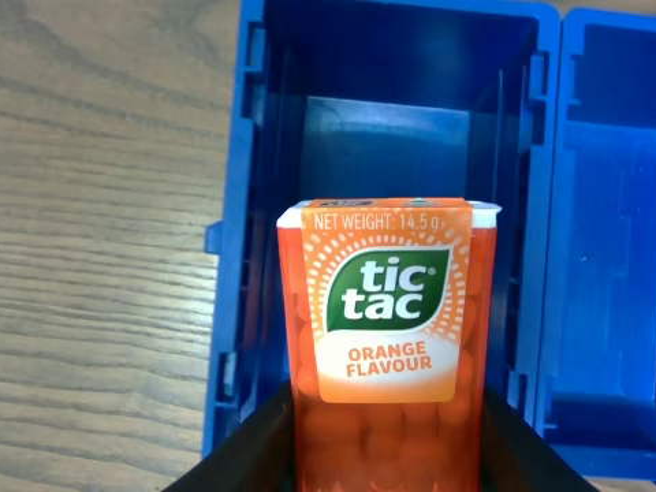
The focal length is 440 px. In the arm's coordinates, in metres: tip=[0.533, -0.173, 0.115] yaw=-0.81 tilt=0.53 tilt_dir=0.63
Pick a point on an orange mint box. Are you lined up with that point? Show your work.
Orange mint box: at (388, 321)
Spot straight below the gripper: (380, 410)
Gap right in the image ≈ -0.001 m
Gap up in the image ≈ 0.020 m
Image right, in the arm's axes = (cos(yaw), sin(yaw)) = (cos(-0.81), sin(-0.81)) = (0.689, -0.724)
Image up, in the arm's axes = (-sin(yaw), cos(yaw)) = (0.724, 0.689)
Move = gap right × image right + gap up × image up = -0.001 × (0.689, -0.724) + 0.020 × (0.724, 0.689) = (0.014, 0.015) m
Target = tip + move = (0.533, -0.173) + (0.014, 0.015) = (0.547, -0.158) m
Length of the move = √(0.014² + 0.015²) = 0.021 m
Lined up (within 0.02 m)? 0.021 ≥ 0.02, so no
